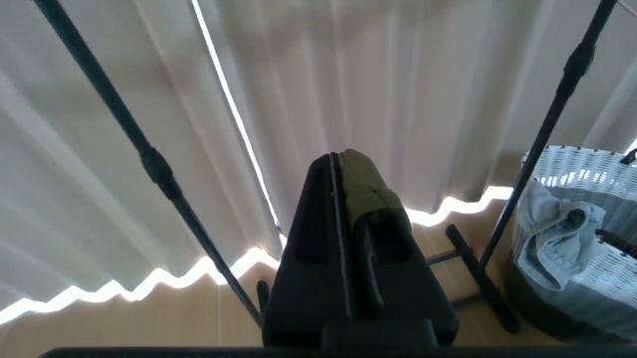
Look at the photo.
(1) is the spot at (323, 51) closer than 0.9 m to the camera
(yes/no)
Solution: Yes.
(2) i need the depth for the spot at (23, 82)
In m, please. No need to be exact.
Solution: Approx. 0.63 m.
(3) Nearer to camera: the spot at (627, 287), or the spot at (213, 220)?
Solution: The spot at (627, 287).
(4) If I'm looking through this camera, how far away is the spot at (567, 82) (m)? No need to be exact.
Solution: Approx. 0.55 m.
